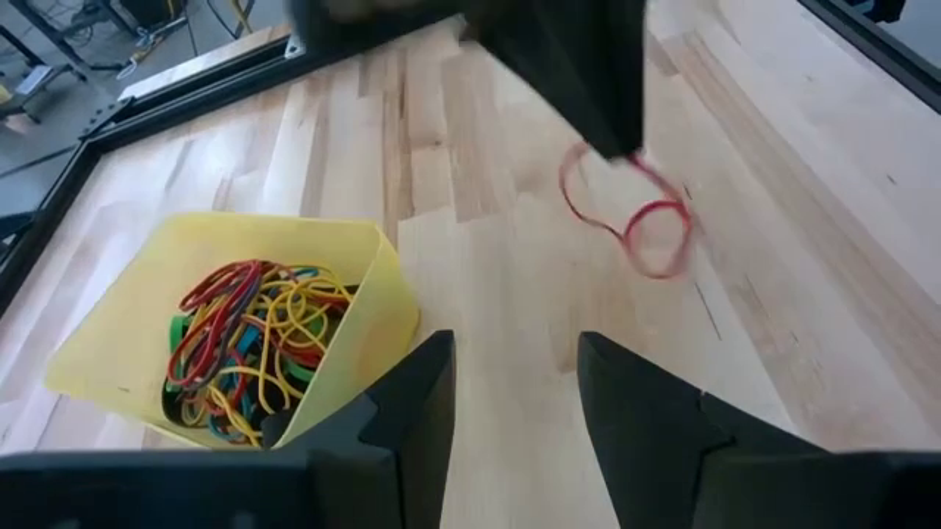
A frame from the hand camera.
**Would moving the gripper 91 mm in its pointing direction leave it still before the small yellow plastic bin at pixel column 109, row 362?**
yes

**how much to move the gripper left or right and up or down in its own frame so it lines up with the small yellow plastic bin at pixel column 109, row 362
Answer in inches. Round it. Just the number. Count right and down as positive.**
[-10, 4]

